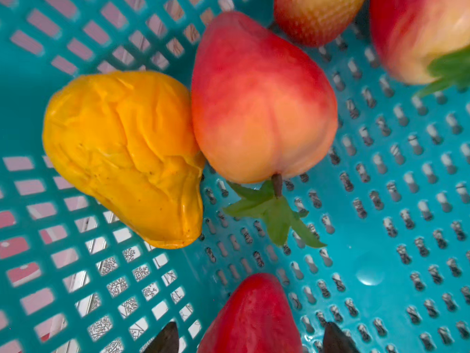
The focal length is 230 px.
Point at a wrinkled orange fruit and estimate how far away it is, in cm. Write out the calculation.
Position in the image: (124, 153)
Endpoints: (123, 72), (123, 222)
Size in pixels = 222 - 72 = 150 px
True size ≈ 6.0 cm
Depth = focal length · true size / size in pixels = 230 · 6.0 / 150 = 9.2 cm
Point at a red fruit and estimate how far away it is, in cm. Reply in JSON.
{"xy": [249, 329], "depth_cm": 10.4}
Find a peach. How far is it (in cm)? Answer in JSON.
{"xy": [260, 103], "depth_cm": 7.4}
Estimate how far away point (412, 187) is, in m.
0.118
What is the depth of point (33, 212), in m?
0.103
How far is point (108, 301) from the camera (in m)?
0.108
